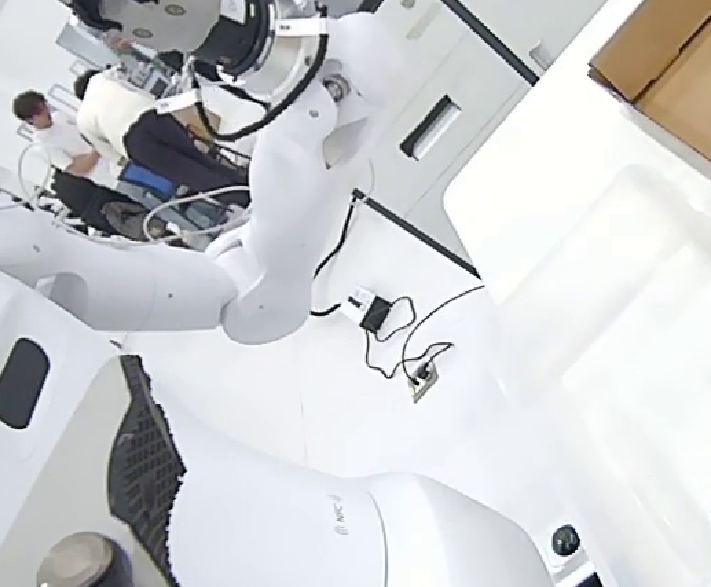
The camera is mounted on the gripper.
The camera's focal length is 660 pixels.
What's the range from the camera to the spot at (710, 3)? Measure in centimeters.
63.7 centimeters
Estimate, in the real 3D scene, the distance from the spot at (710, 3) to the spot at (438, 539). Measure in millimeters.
595 millimeters
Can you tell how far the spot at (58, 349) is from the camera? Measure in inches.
17.1 inches
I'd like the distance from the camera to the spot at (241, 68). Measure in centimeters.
48.9 centimeters
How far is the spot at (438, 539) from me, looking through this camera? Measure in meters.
0.516 meters
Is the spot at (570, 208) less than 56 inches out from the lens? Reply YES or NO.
YES
